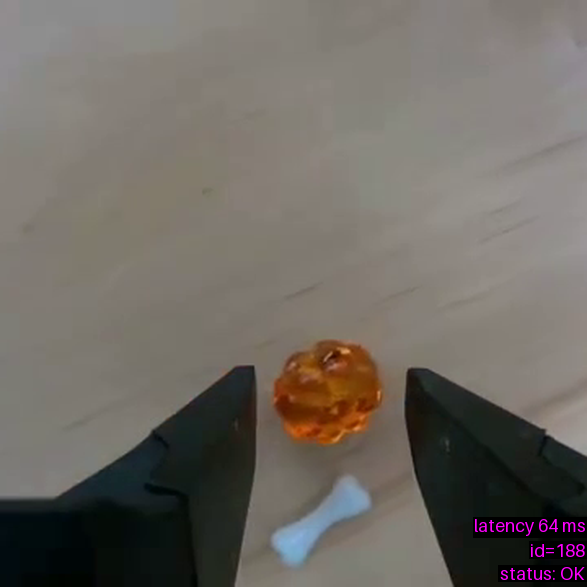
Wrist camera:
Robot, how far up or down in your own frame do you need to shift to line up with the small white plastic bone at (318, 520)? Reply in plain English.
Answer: 3.9 cm down.
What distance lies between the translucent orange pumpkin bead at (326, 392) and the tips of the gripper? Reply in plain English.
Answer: 0.3 cm in a straight line.
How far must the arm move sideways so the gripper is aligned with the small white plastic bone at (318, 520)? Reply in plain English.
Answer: Approximately 0.2 cm to the left.
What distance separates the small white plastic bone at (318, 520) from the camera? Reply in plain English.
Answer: The small white plastic bone at (318, 520) sits about 12.8 cm away.
